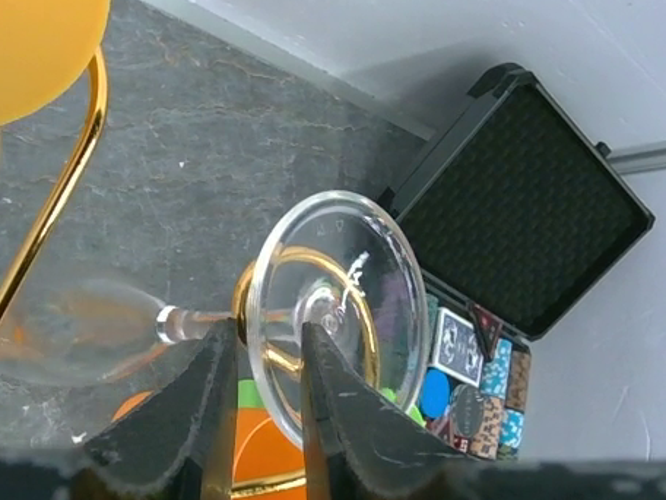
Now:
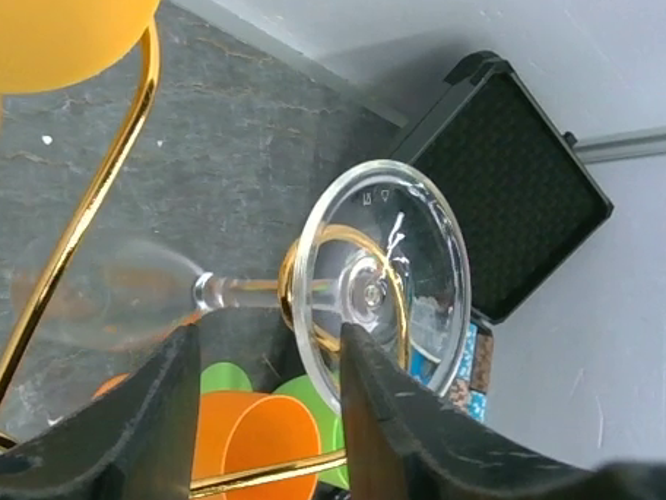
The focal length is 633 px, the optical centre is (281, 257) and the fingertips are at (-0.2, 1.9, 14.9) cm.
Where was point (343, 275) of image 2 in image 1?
[300, 305]
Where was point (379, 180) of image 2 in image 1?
[331, 211]
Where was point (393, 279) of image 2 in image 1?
[358, 300]
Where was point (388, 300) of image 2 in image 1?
[350, 324]
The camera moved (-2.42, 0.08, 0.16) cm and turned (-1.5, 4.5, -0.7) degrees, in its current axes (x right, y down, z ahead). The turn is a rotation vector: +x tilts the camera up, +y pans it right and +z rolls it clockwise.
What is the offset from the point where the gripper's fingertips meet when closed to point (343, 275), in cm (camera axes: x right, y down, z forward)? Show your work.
In image 1: (300, 305)
Lens distortion: small
Corrected for the turn = (300, 305) rotated by (1.5, -4.5, 0.7) degrees = (250, 288)
Disparity in x = 250 - 343 = -93 px
Pixels from centre = 250 - 281 = -31 px
Depth = (focal length * move right - pixels from centre * move ahead) / disparity = (633 * (-2.42) - (-31) * 0.16) / (-93) = (-1531.86 - (-4.96)) / (-93) = -1526.9 / (-93) = 16.4 cm
Right of the camera = (x - centre x) * depth / focal length = (343 - 281) * 16.4 / 633 = 1.6 cm
Down from the camera = (y - centre y) * depth / focal length = (275 - 257) * 16.4 / 633 = 0.5 cm
Offset = (right, down, depth) - fingertips = (1.6, 0.5, 16.4) - (-0.2, 1.9, 14.9) = (1.8, -1.4, 1.5) cm
Between the fingers? no
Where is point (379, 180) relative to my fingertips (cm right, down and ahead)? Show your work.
In image 1: (331, 211)
Lens distortion: small
Corrected for the turn = (331, 211) rotated by (1.5, -4.5, 0.7) degrees = (282, 195)
Disparity in x = 282 - 379 = -97 px
Pixels from centre = 282 - 281 = 1 px
Depth = (focal length * move right - pixels from centre * move ahead) / disparity = (633 * (-2.42) - 1 * 0.16) / (-97) = (-1531.86 - 0.16) / (-97) = -1532.02 / (-97) = 15.8 cm
Right of the camera = (x - centre x) * depth / focal length = (379 - 281) * 15.8 / 633 = 2.4 cm
Down from the camera = (y - centre y) * depth / focal length = (180 - 257) * 15.8 / 633 = -1.9 cm
Offset = (right, down, depth) - fingertips = (2.4, -1.9, 15.8) - (-0.2, 1.9, 14.9) = (2.6, -3.8, 0.9) cm
Between the fingers? no
